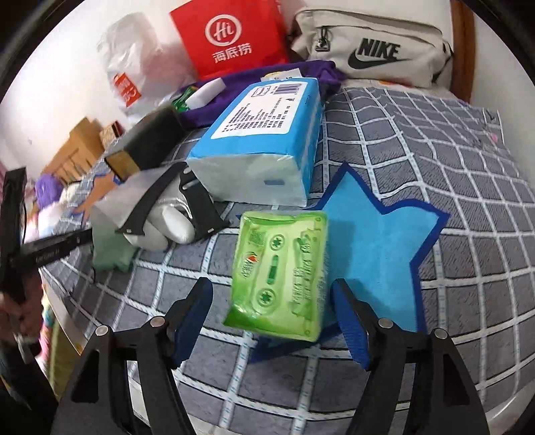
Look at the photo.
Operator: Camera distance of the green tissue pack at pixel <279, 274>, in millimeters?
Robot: 105 mm
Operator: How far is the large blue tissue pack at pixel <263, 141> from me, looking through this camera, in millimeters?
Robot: 131 mm
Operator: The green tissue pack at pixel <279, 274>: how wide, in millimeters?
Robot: 52 mm
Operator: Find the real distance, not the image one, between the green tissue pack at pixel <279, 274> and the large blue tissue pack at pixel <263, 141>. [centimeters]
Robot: 8.7 cm
